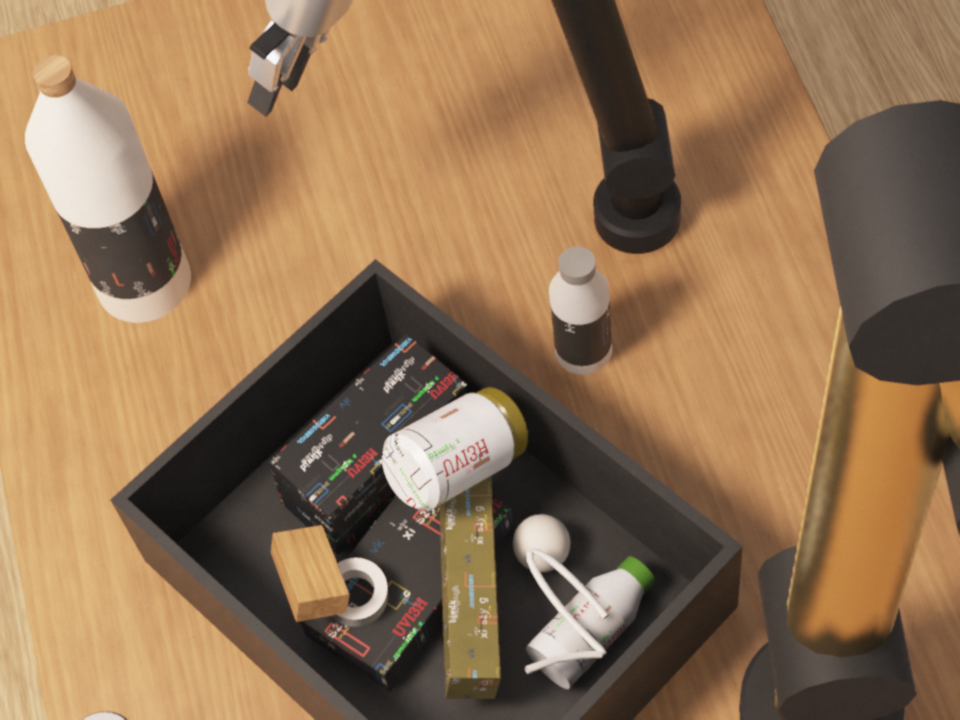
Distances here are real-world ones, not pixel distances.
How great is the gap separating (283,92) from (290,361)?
381 millimetres

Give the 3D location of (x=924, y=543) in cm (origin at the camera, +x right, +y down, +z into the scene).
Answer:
(36.6, 15.1, 160.6)

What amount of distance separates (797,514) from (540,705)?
0.270m

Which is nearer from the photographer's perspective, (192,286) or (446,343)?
(446,343)

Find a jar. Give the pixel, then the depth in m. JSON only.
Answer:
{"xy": [454, 448], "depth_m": 1.511}

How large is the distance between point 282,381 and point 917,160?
2.636 ft

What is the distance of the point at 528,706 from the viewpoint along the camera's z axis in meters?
1.561

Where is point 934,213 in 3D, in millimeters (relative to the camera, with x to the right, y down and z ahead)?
(212, -68, 913)

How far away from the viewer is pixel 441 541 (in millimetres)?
1589

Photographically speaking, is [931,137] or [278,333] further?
[278,333]

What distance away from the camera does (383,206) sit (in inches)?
71.64

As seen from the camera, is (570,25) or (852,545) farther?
(570,25)

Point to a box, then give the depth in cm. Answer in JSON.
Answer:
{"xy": [470, 594], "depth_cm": 152.7}

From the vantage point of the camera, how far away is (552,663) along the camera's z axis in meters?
1.509

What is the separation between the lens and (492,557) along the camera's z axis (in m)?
1.546

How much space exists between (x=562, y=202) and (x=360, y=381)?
0.306m

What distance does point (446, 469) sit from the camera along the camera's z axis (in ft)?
4.936

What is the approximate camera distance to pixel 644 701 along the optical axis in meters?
1.545

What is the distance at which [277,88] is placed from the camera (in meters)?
1.542
